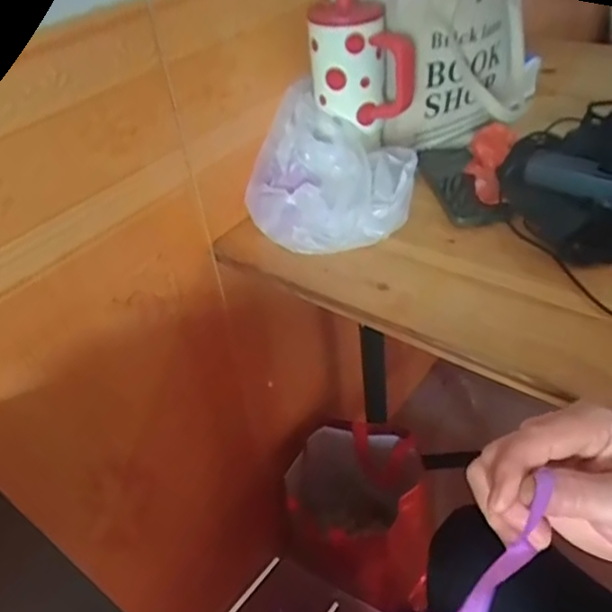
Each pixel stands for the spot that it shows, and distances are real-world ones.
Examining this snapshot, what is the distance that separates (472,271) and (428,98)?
27.1 cm

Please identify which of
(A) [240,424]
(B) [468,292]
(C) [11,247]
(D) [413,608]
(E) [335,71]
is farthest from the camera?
(D) [413,608]

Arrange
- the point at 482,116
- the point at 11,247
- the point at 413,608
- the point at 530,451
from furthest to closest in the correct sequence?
1. the point at 413,608
2. the point at 482,116
3. the point at 11,247
4. the point at 530,451

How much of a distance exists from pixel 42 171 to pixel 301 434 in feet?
2.133

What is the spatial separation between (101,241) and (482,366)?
392 mm

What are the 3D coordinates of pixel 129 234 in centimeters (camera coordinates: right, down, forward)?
(-18.6, -7.5, 64.6)

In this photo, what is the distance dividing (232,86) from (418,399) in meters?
0.881

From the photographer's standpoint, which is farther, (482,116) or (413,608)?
(413,608)

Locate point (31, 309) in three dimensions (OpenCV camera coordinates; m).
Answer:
(-0.255, 0.003, 0.577)

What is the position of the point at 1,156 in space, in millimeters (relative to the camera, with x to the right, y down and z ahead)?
(-253, -125, 513)

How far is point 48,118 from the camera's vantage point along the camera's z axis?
0.535 metres

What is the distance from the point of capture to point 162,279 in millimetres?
701

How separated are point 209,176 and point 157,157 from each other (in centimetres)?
14.0

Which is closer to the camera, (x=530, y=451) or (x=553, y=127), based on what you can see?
(x=530, y=451)

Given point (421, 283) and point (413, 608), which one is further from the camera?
point (413, 608)

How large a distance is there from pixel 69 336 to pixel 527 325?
444 millimetres

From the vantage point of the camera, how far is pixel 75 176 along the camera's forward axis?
575 mm

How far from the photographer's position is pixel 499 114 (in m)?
0.752

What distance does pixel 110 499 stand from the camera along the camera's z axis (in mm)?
741

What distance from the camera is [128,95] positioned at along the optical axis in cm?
58.4

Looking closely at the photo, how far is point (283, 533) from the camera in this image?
104.1cm

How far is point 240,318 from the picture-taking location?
814 mm

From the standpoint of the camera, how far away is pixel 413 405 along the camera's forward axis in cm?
143.4
